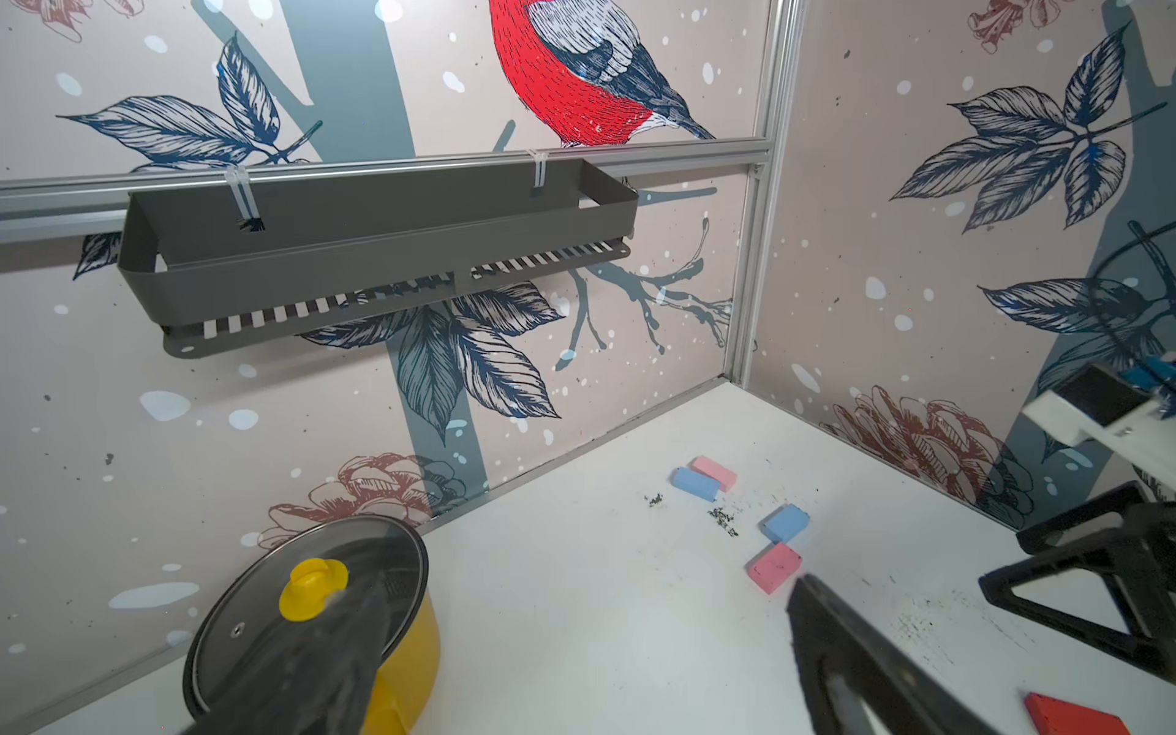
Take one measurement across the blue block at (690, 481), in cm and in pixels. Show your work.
True size ≈ 6.5 cm
Edges: (673, 474), (717, 492)
Size in the image = √((717 − 673)² + (492 − 474)²) = 48 px
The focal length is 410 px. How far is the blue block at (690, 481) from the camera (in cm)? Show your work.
Depth = focal length × true size / size in the image = 410 × 6.5 / 48 = 55.5 cm
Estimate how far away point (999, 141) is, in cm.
47.6
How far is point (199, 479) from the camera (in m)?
0.428
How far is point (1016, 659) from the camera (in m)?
0.402
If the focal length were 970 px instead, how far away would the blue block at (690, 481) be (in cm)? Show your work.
Depth = focal length × true size / size in the image = 970 × 6.5 / 48 = 131.4 cm
